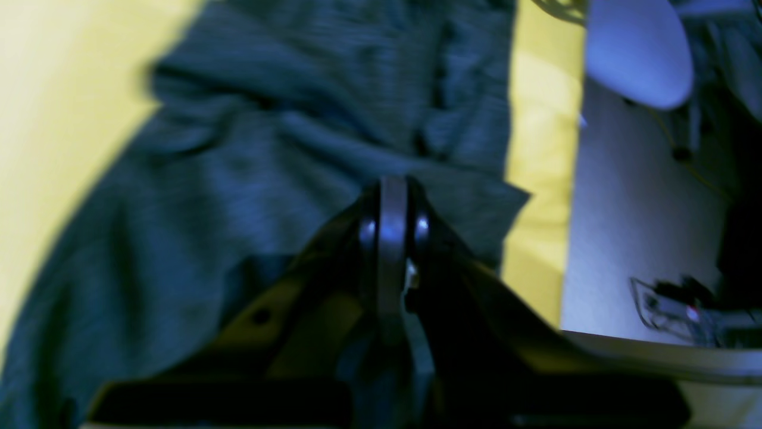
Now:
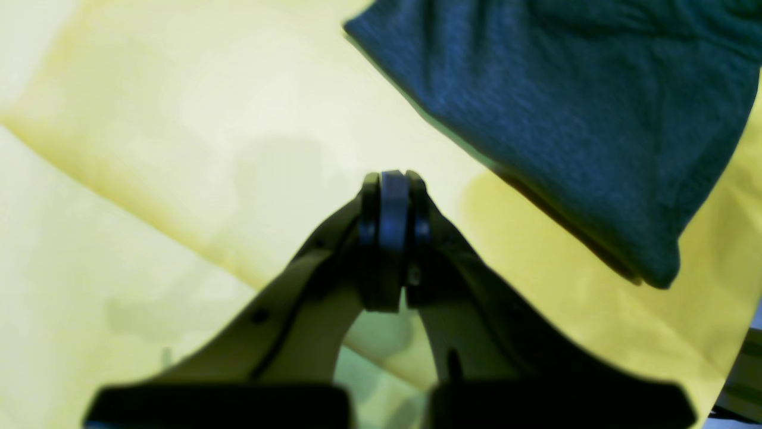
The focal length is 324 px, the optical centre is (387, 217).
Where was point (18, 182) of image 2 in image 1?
out of view
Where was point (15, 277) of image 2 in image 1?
out of view
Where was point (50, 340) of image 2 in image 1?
out of view
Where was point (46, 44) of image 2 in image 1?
out of view
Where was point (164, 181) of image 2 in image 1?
out of view
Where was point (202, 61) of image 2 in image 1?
out of view
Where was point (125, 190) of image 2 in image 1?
out of view
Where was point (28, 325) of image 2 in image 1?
out of view
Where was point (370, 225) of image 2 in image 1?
on the gripper
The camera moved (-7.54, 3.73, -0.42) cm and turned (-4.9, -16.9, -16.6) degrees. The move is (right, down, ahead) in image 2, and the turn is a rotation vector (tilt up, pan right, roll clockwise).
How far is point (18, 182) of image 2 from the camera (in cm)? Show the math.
Match in image 1: out of view, so can't triangulate
Estimated depth ≈ 14.8 cm
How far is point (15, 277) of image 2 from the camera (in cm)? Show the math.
Match in image 1: out of view, so can't triangulate
Estimated depth ≈ 14.4 cm
